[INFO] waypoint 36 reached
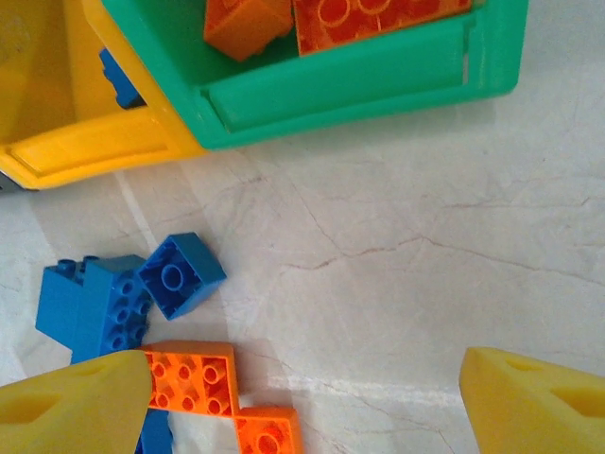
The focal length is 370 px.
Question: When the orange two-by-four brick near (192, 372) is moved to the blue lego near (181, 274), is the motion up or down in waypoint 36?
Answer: up

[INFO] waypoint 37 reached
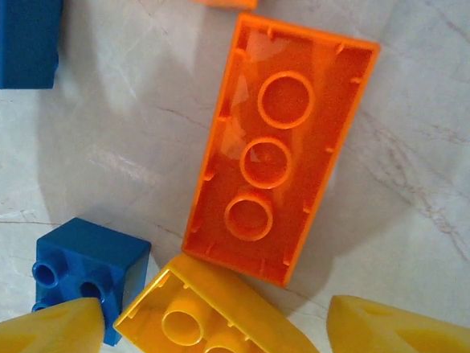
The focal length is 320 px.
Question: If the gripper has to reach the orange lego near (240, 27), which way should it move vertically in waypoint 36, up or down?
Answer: up

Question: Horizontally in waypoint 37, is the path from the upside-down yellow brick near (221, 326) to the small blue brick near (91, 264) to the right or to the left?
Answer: left

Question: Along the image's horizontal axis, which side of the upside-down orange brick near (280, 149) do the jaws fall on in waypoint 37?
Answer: left

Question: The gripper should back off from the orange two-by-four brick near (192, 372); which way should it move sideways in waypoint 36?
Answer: right

